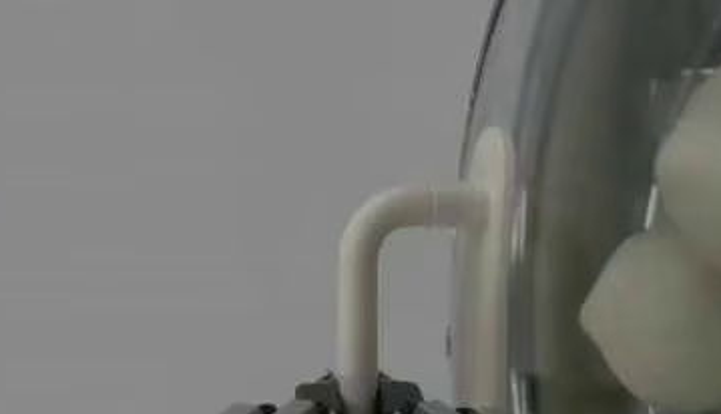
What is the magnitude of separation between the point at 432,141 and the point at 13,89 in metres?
0.332

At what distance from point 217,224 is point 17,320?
0.176 metres

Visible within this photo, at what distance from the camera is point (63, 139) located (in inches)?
20.04

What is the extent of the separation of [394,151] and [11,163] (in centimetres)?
30.2

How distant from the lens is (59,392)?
50.8cm

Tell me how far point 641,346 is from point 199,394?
1.168ft

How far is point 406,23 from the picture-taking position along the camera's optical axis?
1.734 feet

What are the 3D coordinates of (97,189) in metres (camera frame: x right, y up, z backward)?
(-0.208, 0.013, -0.511)

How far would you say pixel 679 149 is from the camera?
0.831ft

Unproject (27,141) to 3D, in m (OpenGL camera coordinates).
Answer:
(-0.262, 0.051, -0.506)

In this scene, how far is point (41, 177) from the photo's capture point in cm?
50.7

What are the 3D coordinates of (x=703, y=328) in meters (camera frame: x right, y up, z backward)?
(0.136, -0.048, -0.266)

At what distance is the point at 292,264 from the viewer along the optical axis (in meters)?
0.524

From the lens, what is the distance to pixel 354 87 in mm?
526

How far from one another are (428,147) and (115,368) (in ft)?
0.999

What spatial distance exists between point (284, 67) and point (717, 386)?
1.224 ft

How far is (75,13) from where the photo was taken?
20.12 inches

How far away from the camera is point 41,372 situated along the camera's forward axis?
0.507m
